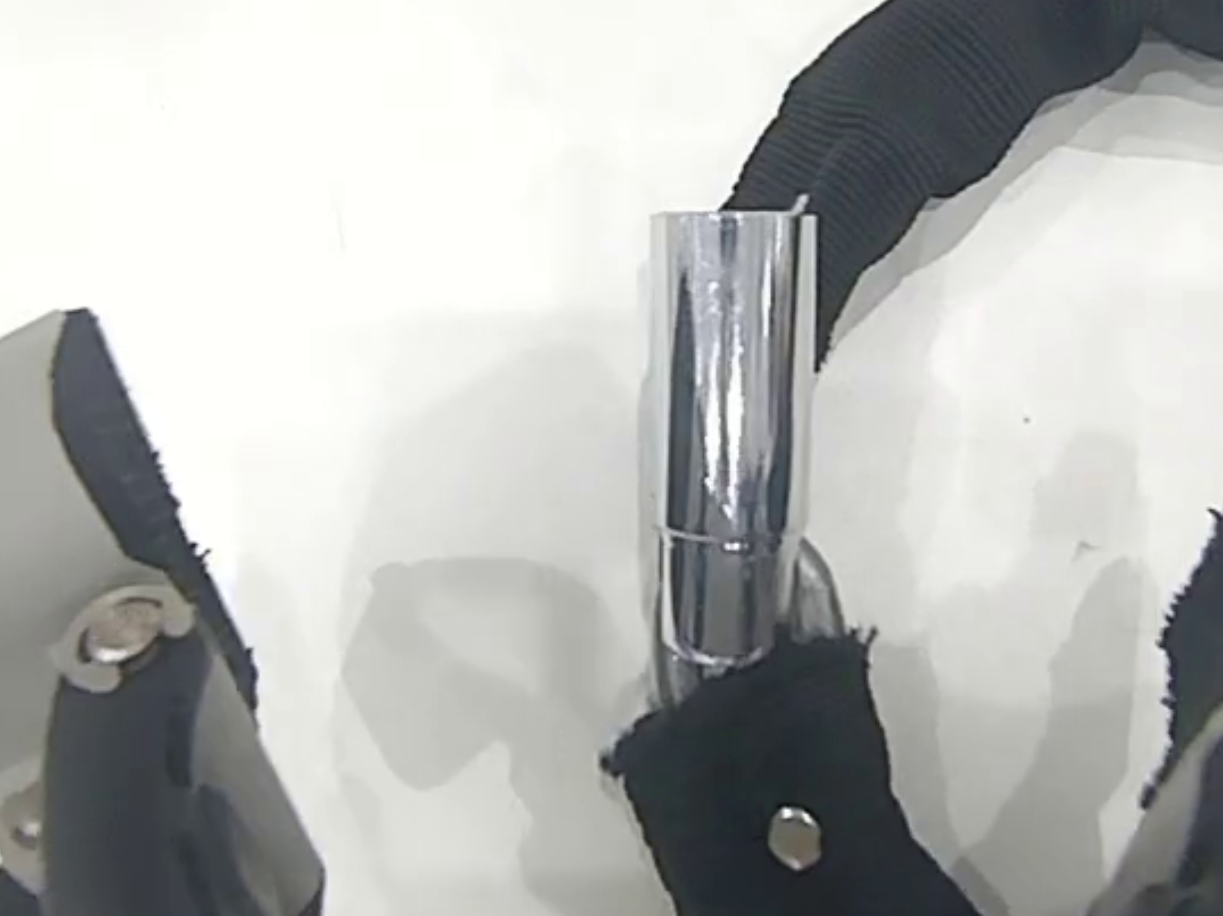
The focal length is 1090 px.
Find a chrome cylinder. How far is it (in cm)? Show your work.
Location: (726, 405)
Opposite edges: (720, 213), (747, 662)
Size in pixels = sqrt((747 - 720)^2 + (662 - 213)^2) = 450 px
Physical size ≈ 4.9 cm
Distance = focal length * physical size / size in pixels = 1090 * 4.9 / 450 = 11.9 cm
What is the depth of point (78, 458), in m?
0.096
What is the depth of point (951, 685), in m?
0.139
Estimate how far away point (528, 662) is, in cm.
14.7
